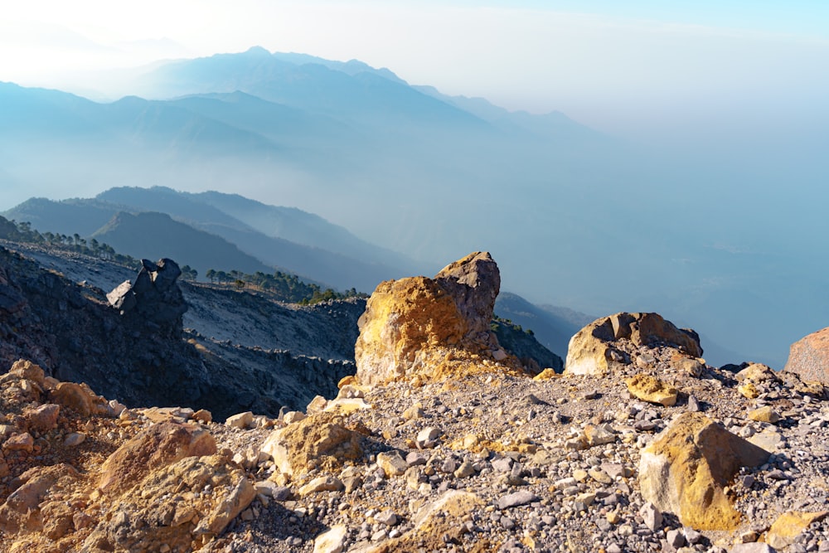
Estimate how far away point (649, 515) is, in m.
7.316
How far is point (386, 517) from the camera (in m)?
8.016
